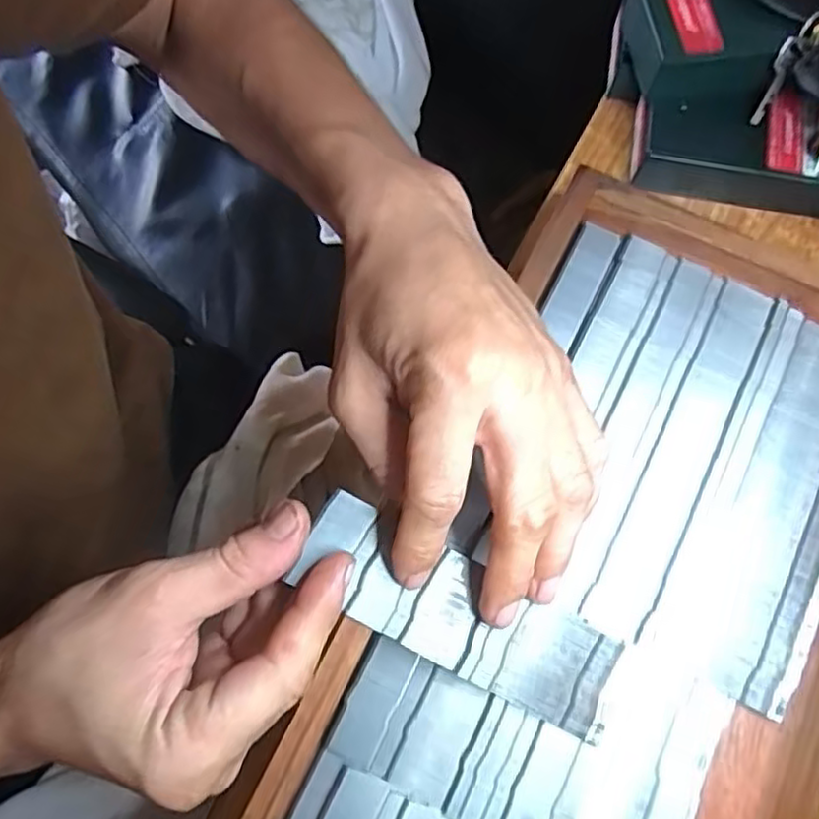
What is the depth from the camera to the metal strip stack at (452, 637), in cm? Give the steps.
Edge pixels: (308, 535), (601, 693)
Physical size across the line of sight ≈ 12.9 cm
Apparent size = sqrt((601 - 308)^2 + (693 - 535)^2) = 333 px
Focal length ≈ 690 px
Depth = focal length * physical size / apparent size = 690 * 12.9 / 333 = 26.7 cm
